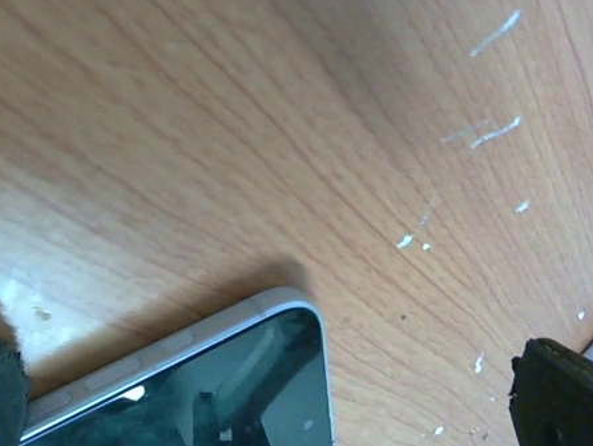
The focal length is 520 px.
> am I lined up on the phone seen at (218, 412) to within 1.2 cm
No
